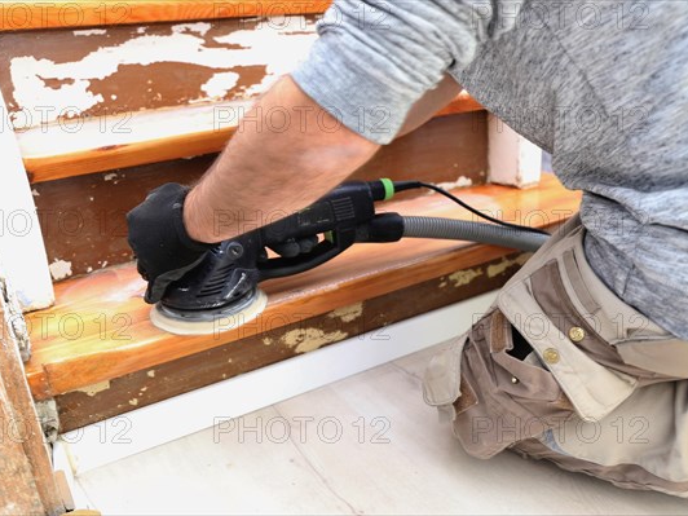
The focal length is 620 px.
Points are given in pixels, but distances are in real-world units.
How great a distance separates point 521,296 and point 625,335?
15 cm

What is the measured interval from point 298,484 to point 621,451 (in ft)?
1.56

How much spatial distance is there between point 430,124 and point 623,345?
0.76m

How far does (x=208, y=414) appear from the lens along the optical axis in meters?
1.09

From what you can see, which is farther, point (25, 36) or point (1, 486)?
point (25, 36)

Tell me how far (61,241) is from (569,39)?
2.90ft

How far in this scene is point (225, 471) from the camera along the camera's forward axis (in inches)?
39.1

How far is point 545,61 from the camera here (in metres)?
0.68

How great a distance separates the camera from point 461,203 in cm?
129

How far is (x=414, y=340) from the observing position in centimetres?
128

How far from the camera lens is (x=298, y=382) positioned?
1.16 metres

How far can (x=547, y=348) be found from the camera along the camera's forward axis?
0.83 m

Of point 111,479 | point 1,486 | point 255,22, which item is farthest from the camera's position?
point 255,22

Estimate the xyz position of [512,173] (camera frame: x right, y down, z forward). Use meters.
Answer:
(0.41, -0.21, 1.51)

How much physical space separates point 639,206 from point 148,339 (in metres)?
0.71

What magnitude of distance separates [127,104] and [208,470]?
2.14 feet

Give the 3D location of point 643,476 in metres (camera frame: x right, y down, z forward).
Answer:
(0.42, 0.31, 0.87)

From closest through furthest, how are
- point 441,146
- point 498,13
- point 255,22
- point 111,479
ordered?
point 498,13 < point 111,479 < point 255,22 < point 441,146

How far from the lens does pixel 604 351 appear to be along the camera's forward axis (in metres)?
0.81

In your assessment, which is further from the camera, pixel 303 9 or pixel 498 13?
pixel 303 9

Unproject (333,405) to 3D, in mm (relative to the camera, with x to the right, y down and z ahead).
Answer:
(-20, 271, 1135)

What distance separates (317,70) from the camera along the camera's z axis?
0.59 metres
